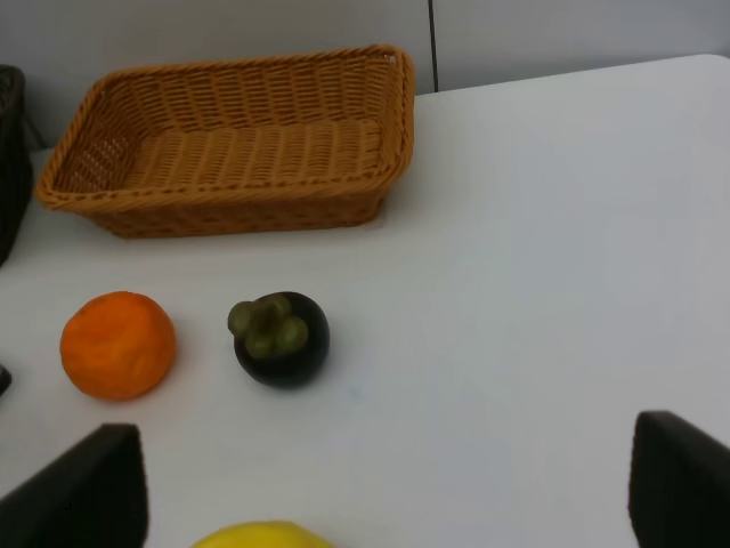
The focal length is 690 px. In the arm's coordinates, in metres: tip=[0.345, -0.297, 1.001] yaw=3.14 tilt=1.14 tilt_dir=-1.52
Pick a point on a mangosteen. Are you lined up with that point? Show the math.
Mangosteen: at (281, 337)
Going straight down, the gripper lands: below the image
Error right in the image: about -0.071 m
Error up in the image: about 0.198 m
Image right, in the arm's axes = (cos(yaw), sin(yaw)) = (cos(3.14), sin(3.14)) = (-1.000, 0.002)
Image up, in the arm's axes = (-sin(yaw), cos(yaw)) = (-0.002, -1.000)
Move = error right * image right + error up * image up = -0.071 * (-1.000, 0.002) + 0.198 * (-0.002, -1.000) = (0.071, -0.198) m
Goal = tip + move = (0.345, -0.297) + (0.071, -0.198) = (0.416, -0.495) m
Distance to move = sqrt(0.071^2 + (-0.198)^2) = 0.210 m
Lined up (within 0.02 m)? 0.210 >= 0.02, so no
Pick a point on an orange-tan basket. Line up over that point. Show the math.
Orange-tan basket: at (228, 199)
Going straight down, the gripper lands: below the image
Error right in the image: about -0.116 m
Error up in the image: about 0.321 m
Image right, in the arm's axes = (cos(yaw), sin(yaw)) = (cos(3.14), sin(3.14)) = (-1.000, 0.002)
Image up, in the arm's axes = (-sin(yaw), cos(yaw)) = (-0.002, -1.000)
Move = error right * image right + error up * image up = -0.116 * (-1.000, 0.002) + 0.321 * (-0.002, -1.000) = (0.115, -0.321) m
Goal = tip + move = (0.345, -0.297) + (0.115, -0.321) = (0.460, -0.618) m
Distance to move = sqrt(0.115^2 + (-0.321)^2) = 0.341 m
Already lined up (within 0.02 m)? 0.341 >= 0.02, so no
